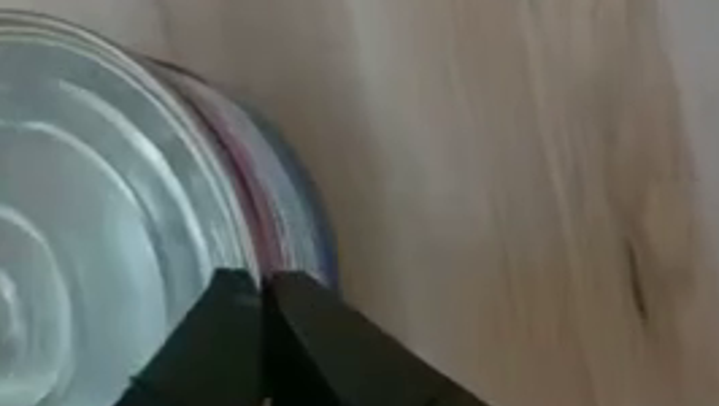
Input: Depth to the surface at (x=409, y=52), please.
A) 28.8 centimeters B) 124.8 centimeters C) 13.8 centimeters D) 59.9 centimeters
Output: C
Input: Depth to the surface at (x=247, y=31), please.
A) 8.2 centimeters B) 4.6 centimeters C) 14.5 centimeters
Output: C
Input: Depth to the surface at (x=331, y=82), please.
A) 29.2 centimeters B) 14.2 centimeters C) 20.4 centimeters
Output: B
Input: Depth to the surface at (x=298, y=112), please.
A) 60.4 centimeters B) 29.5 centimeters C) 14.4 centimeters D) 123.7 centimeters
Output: C
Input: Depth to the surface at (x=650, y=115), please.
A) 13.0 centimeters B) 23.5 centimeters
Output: A
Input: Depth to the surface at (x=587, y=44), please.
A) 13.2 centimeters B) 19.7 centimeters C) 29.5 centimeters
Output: A
